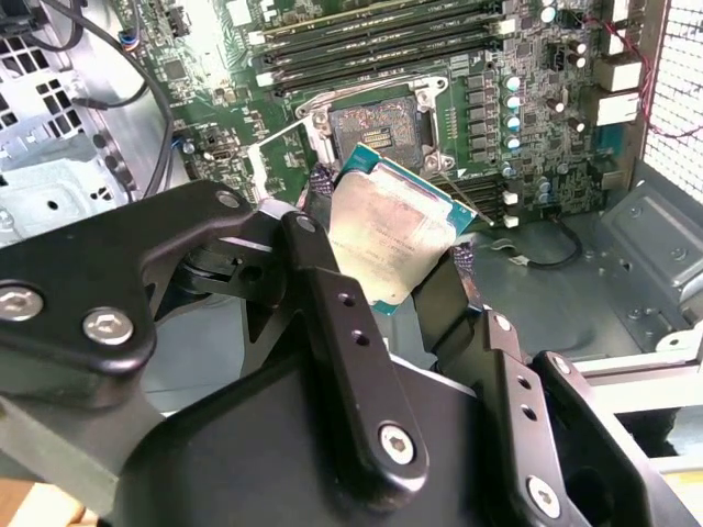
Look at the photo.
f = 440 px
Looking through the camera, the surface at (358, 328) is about 8.0 cm away.
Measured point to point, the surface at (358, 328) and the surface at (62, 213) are 24.5 cm apart.
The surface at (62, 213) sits 25.3 cm from the camera.
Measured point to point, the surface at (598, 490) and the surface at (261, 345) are 7.6 cm apart.
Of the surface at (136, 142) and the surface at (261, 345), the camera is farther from the surface at (136, 142).
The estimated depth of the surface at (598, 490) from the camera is 8.7 cm.
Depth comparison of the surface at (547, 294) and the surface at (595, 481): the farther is the surface at (547, 294).
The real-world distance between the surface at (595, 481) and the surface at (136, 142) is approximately 34.6 cm.
